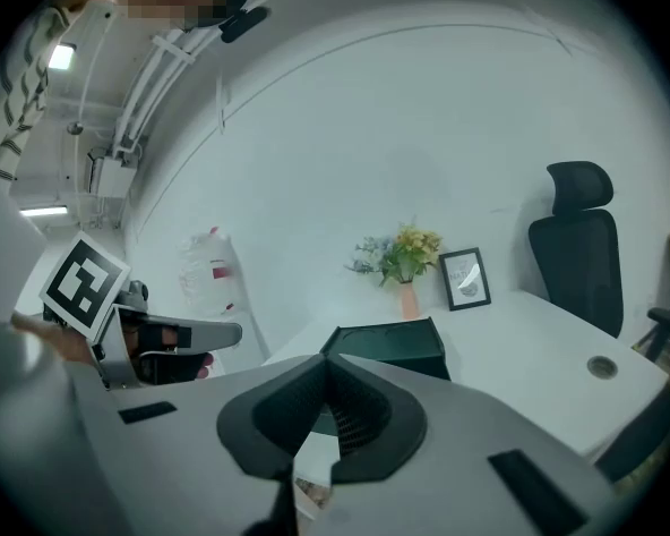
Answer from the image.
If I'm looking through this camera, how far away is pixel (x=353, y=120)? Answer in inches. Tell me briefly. The camera is separated from pixel (x=353, y=120) by 24.0 inches.
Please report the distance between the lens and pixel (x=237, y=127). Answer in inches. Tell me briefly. From the lens, pixel (x=237, y=127) is about 32.4 inches away.
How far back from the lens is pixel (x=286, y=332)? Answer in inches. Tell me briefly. Measured from the camera, pixel (x=286, y=332) is 34.1 inches away.
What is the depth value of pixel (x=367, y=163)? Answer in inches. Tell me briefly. The camera is separated from pixel (x=367, y=163) by 24.6 inches.
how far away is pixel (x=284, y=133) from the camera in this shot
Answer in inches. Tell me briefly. Along the camera's viewing axis, pixel (x=284, y=133) is 28.4 inches out.
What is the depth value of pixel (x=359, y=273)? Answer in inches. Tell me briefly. From the lens, pixel (x=359, y=273) is about 27.4 inches away.
